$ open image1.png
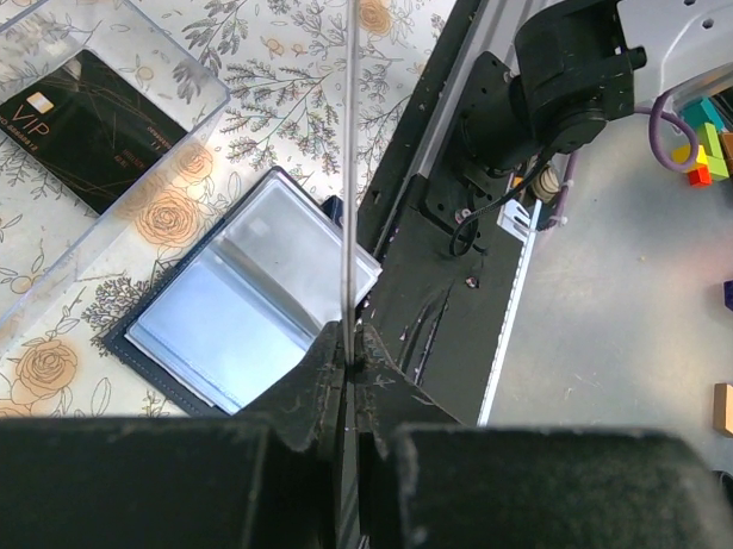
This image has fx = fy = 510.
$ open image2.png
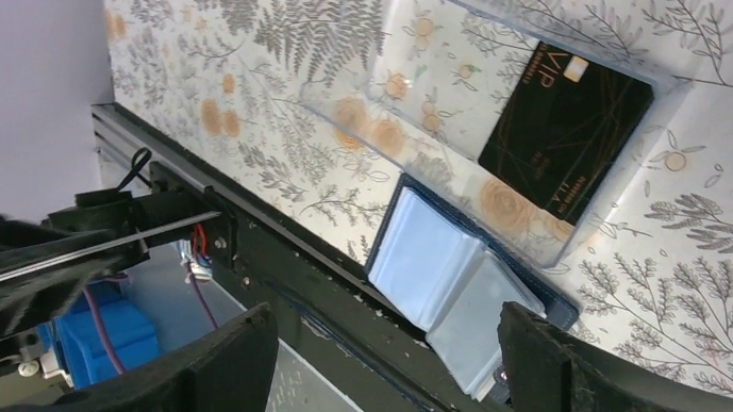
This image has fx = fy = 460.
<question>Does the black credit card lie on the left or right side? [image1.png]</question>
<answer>left</answer>
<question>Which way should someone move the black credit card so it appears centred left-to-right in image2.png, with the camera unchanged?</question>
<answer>left</answer>
